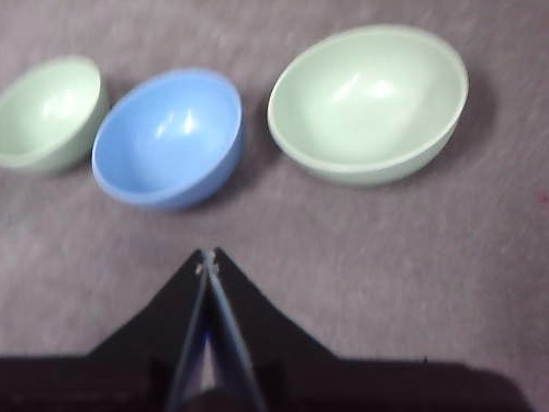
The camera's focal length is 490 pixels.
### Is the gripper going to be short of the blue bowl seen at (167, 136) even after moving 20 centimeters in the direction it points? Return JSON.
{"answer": true}

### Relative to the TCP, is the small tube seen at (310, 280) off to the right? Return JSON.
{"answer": null}

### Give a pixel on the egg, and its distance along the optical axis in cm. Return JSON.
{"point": null, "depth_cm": null}

